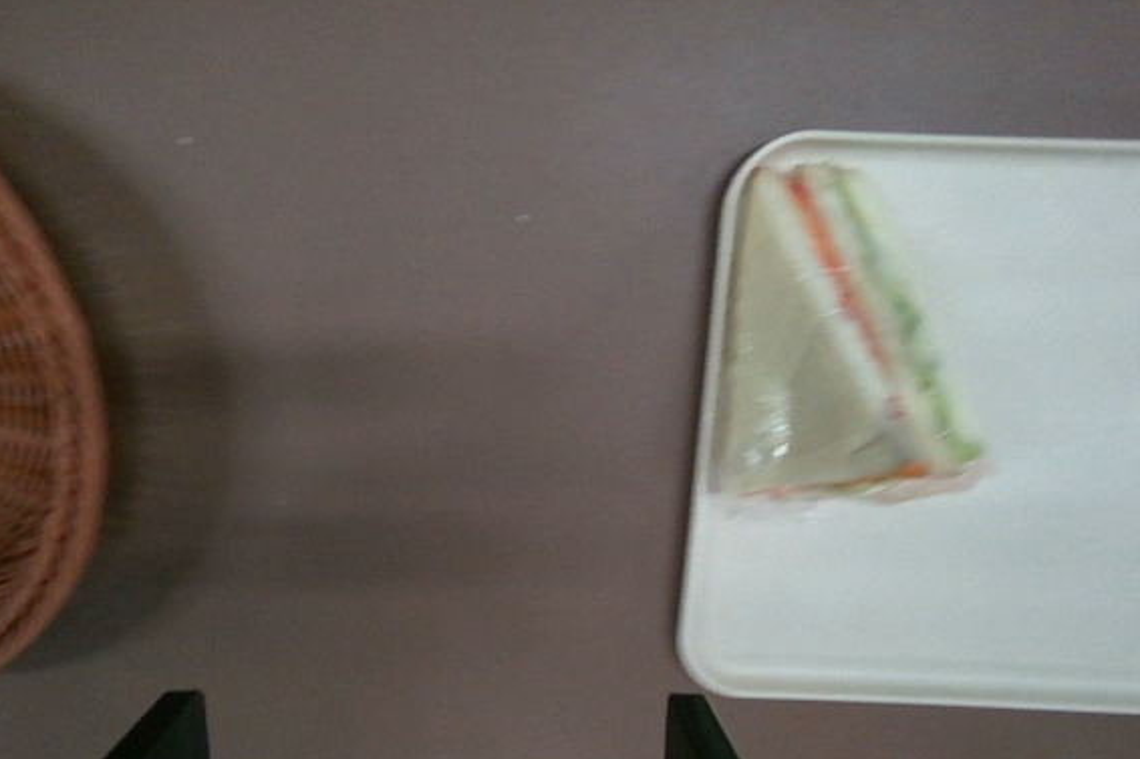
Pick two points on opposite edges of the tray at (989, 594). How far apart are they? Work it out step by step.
True span ≈ 27.0 cm
Opposite edges: (908, 700), (926, 135)
Span in pixels = sqrt((926 - 908)^2 + (700 - 135)^2) = 565 px
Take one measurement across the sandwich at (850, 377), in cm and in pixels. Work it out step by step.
True span ≈ 14.0 cm
Opposite edges: (849, 491), (853, 169)
Span in pixels = sqrt((853 - 849)^2 + (491 - 169)^2) = 322 px
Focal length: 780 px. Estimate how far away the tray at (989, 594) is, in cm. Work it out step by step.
Depth = focal length * true span / span in pixels = 780 * 27.0 / 565 = 37.3 cm
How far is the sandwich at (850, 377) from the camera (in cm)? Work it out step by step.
Depth = focal length * true span / span in pixels = 780 * 14.0 / 322 = 33.9 cm
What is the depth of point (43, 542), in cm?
33.2
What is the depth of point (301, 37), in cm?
32.6
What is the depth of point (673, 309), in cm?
35.1
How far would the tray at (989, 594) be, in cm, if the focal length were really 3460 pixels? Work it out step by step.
Depth = focal length * true span / span in pixels = 3460 * 27.0 / 565 = 165.3 cm
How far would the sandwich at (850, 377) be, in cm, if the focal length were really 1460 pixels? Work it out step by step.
Depth = focal length * true span / span in pixels = 1460 * 14.0 / 322 = 63.5 cm
